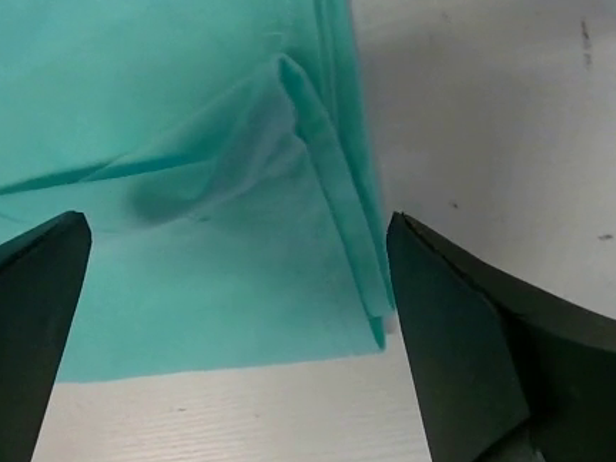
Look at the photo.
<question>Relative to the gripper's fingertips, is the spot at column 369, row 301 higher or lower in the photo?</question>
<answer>lower</answer>
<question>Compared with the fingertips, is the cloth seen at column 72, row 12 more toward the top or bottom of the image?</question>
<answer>top</answer>
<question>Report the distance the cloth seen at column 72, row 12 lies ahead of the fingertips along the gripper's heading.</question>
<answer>3.1 inches</answer>
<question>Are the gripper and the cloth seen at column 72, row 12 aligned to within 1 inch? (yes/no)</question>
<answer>no</answer>
